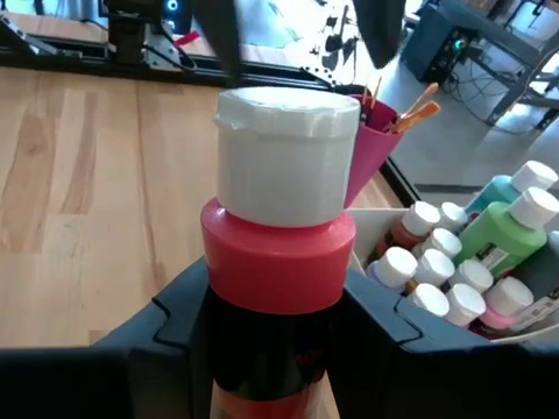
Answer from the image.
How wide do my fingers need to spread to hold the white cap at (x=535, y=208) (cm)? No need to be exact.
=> 3 cm
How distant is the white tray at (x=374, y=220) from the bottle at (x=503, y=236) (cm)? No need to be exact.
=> 11 cm
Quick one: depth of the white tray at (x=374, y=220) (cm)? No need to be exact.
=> 38 cm
